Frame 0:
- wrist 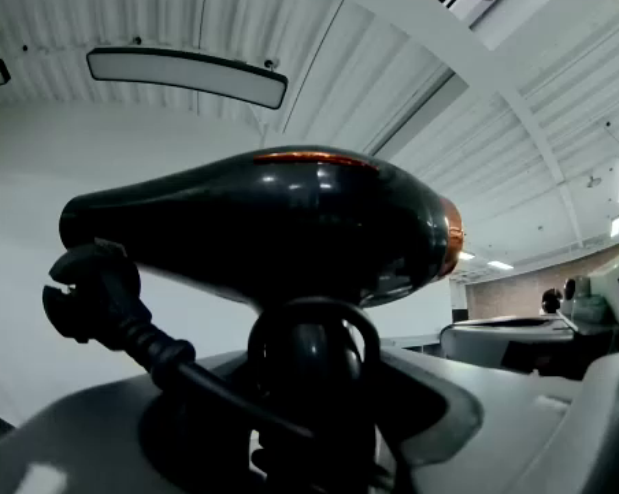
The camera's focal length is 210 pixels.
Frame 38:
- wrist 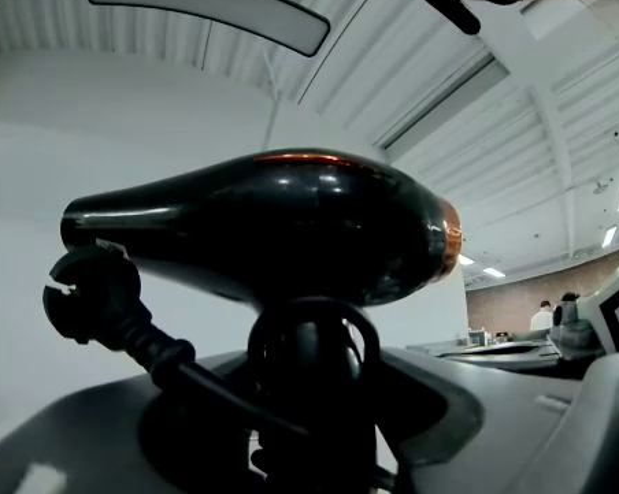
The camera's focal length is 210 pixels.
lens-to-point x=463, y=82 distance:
3.3 feet
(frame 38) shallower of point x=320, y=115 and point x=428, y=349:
point x=428, y=349
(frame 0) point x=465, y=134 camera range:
4.4 feet
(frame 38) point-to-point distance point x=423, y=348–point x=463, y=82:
6.0 feet
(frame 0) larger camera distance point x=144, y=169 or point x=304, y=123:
point x=304, y=123
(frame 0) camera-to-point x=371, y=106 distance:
4.4 feet
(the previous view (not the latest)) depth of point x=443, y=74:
3.3 feet
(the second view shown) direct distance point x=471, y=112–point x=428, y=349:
5.6 feet
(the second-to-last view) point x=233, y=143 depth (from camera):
4.5 feet
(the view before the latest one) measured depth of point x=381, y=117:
4.7 feet
